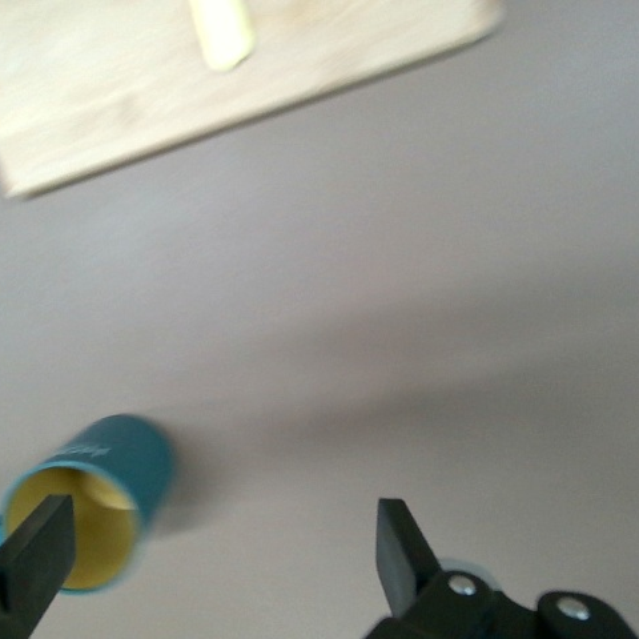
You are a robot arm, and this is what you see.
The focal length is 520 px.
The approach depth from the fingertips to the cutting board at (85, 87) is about 20.5 cm.
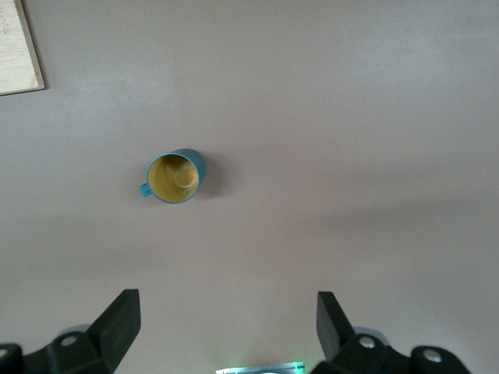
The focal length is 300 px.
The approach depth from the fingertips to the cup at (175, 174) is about 40.5 cm.
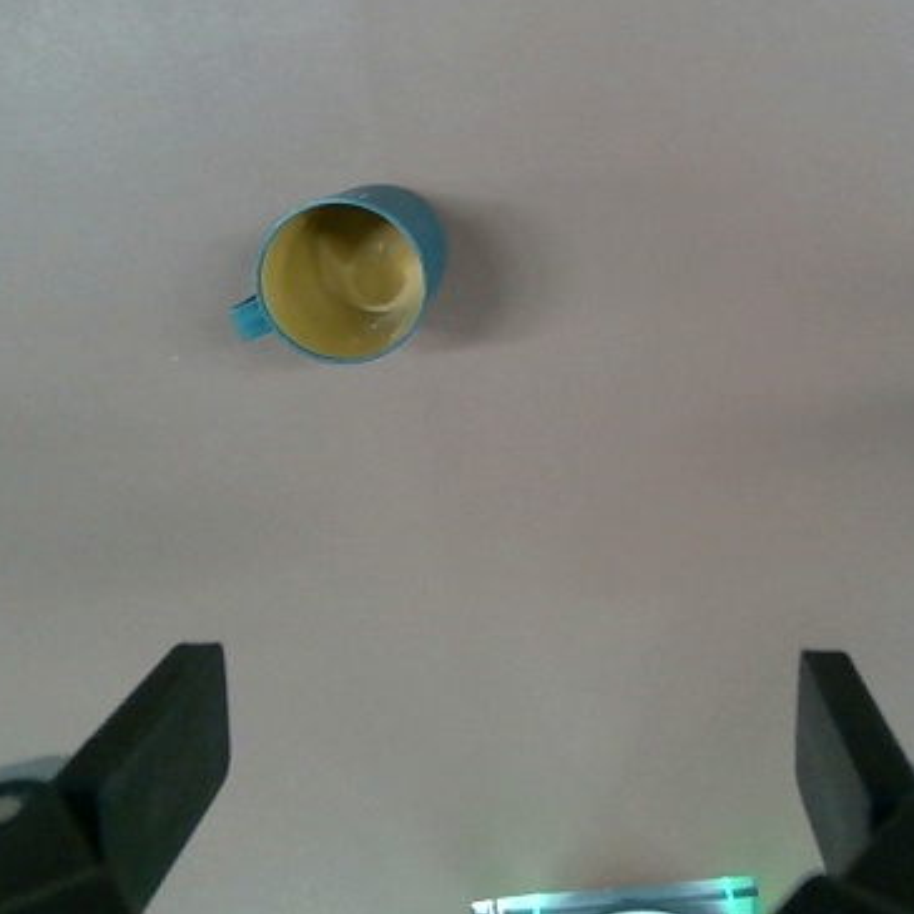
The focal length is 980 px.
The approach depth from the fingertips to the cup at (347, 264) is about 40.1 cm.
